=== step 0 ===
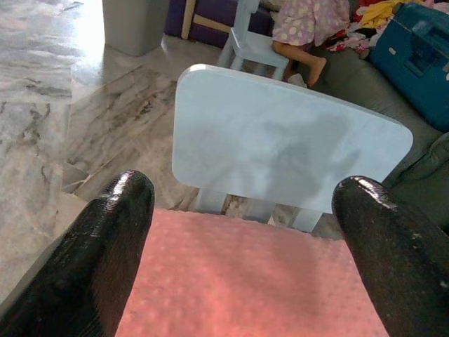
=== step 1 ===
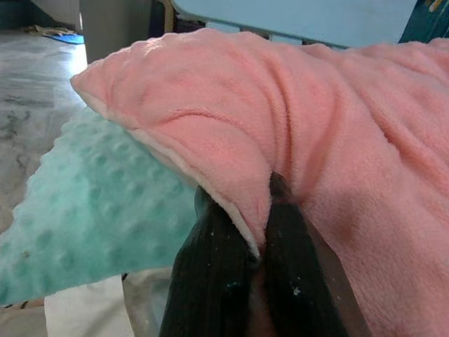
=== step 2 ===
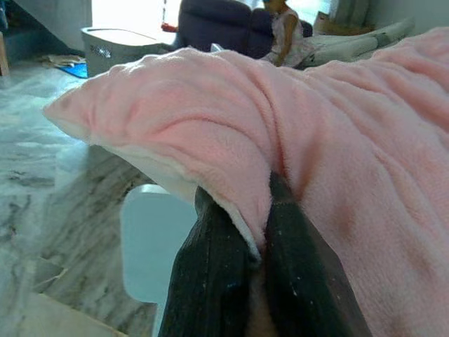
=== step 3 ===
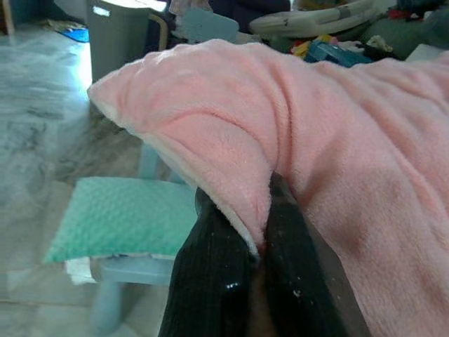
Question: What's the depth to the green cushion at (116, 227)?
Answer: 63.3 cm

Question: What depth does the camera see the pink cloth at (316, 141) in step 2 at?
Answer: 10.4 cm

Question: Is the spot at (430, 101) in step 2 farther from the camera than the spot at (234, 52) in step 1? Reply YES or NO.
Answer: YES

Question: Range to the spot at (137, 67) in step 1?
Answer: 12.9 cm

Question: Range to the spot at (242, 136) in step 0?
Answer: 41.7 cm

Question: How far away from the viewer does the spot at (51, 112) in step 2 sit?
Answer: 14.6 cm

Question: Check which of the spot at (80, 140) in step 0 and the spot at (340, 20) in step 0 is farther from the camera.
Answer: the spot at (340, 20) in step 0

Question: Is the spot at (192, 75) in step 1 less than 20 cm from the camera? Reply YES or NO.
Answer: YES

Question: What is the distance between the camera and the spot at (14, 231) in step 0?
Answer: 83.1 cm

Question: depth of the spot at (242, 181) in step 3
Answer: 6.8 cm

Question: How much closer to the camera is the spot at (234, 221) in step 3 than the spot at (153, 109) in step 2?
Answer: 3.5 cm

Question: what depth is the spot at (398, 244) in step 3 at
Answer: 7.5 cm

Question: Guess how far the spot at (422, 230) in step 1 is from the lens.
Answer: 8.0 cm

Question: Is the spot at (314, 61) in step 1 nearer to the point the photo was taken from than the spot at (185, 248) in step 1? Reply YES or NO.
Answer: NO

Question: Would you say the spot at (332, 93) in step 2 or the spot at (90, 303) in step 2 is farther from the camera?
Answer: the spot at (90, 303) in step 2

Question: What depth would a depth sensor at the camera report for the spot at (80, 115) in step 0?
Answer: 121.8 cm

